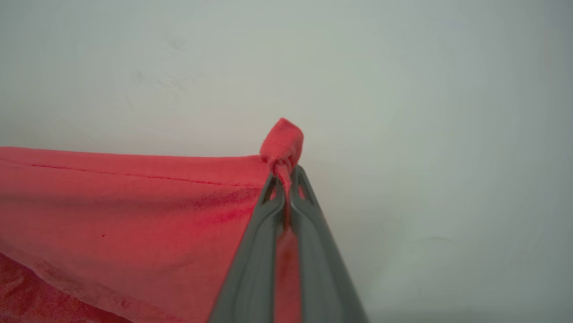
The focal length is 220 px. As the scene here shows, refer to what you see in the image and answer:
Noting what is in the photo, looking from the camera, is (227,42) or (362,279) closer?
(227,42)

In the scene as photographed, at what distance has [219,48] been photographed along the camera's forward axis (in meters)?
0.177

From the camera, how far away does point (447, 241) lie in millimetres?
247

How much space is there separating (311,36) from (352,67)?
41 mm

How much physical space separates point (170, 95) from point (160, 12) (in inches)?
2.59

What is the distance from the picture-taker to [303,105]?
0.630 ft

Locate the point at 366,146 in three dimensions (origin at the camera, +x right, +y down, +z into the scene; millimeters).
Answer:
(77, -11, 204)

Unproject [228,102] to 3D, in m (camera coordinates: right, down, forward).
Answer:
(-0.050, -0.051, 0.197)

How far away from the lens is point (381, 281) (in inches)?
11.23

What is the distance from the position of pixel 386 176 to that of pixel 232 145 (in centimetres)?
15.5

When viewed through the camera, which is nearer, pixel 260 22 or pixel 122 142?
pixel 260 22

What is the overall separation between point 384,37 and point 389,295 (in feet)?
1.047

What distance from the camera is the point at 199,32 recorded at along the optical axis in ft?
0.569

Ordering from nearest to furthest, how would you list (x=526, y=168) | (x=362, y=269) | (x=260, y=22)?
(x=260, y=22)
(x=526, y=168)
(x=362, y=269)

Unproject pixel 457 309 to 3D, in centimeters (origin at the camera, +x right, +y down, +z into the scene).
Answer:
(24.9, 21.7, 29.8)

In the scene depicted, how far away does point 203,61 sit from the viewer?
7.21 inches

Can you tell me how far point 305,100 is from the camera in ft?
0.624

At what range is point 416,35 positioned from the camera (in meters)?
0.161

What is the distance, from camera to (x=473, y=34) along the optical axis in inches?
6.18

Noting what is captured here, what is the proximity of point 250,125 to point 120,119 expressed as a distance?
131 millimetres

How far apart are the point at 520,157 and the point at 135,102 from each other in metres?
0.368

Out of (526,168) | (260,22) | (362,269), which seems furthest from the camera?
(362,269)
